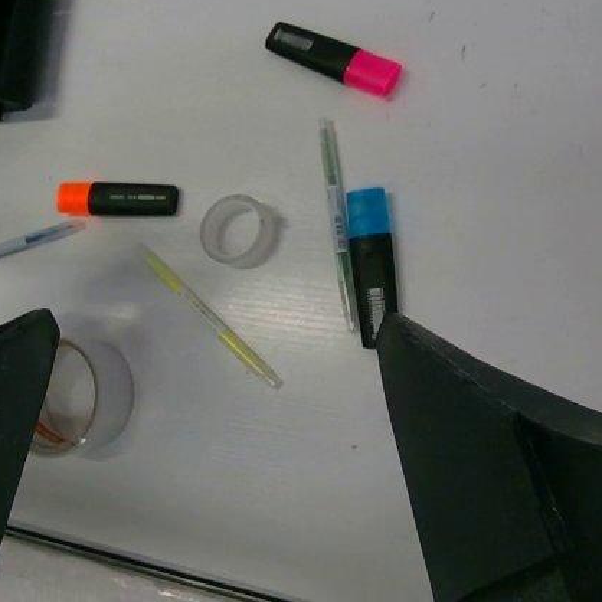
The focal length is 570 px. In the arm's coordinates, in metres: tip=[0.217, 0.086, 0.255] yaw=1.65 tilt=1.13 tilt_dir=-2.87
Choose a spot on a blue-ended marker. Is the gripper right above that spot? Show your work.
Blue-ended marker: pixel (58, 231)
Spot straight below the gripper: (368, 360)
Gap right in the picture ≈ -0.249 m
Gap up in the picture ≈ 0.107 m
Picture right, in the arm's axes = (cos(yaw), sin(yaw)) = (cos(1.65), sin(1.65)) = (-0.079, 0.997)
Picture up, in the arm's axes = (-sin(yaw), cos(yaw)) = (-0.997, -0.079)
Move = gap right · picture right + gap up · picture up = -0.249 · (-0.079, 0.997) + 0.107 · (-0.997, -0.079) = (-0.087, -0.257) m
New position = tip + move = (0.217, 0.086) + (-0.087, -0.257) = (0.130, -0.171) m
Length of the move = √((-0.087)² + (-0.257)²) = 0.271 m
Lined up (within 0.02 m)? 0.271 ≥ 0.02, so no
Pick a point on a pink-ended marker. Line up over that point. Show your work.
Pink-ended marker: pixel (362, 69)
Spot straight below the gripper: (368, 360)
Gap right in the picture ≈ 0.009 m
Gap up in the picture ≈ 0.197 m
Picture right, in the arm's axes = (cos(yaw), sin(yaw)) = (cos(1.65), sin(1.65)) = (-0.079, 0.997)
Picture up, in the arm's axes = (-sin(yaw), cos(yaw)) = (-0.997, -0.079)
Move = gap right · picture right + gap up · picture up = 0.009 · (-0.079, 0.997) + 0.197 · (-0.997, -0.079) = (-0.197, -0.007) m
New position = tip + move = (0.217, 0.086) + (-0.197, -0.007) = (0.020, 0.079) m
Length of the move = √((-0.197)² + (-0.007)²) = 0.197 m
Lined up before the move (within 0.02 m)? 0.197 ≥ 0.02, so no
